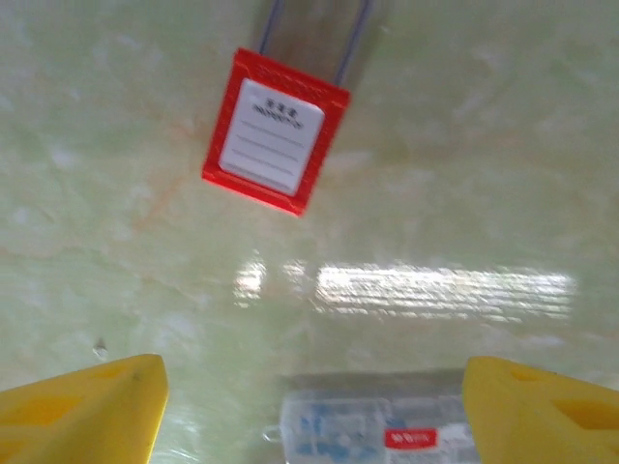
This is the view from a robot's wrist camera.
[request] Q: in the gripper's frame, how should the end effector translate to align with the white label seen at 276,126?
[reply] 1.3 centimeters to the left; 4.2 centimeters up
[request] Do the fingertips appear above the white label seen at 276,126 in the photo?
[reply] no
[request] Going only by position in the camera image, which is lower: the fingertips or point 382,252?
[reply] the fingertips
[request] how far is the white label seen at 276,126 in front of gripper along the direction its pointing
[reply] 5.5 centimeters
